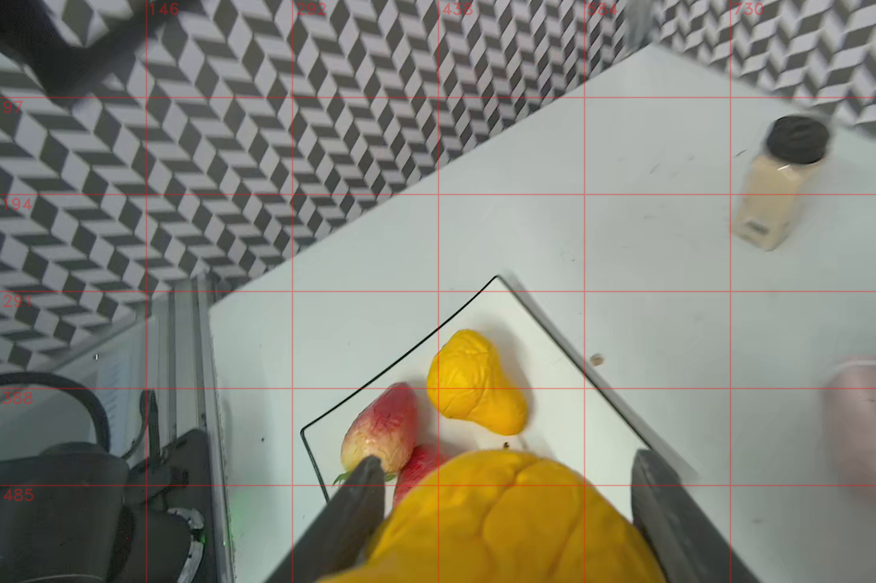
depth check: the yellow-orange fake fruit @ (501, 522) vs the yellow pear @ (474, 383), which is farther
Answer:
the yellow pear
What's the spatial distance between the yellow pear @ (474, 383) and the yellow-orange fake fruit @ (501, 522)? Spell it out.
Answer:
twenty-three centimetres
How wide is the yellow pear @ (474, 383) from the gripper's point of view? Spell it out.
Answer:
six centimetres
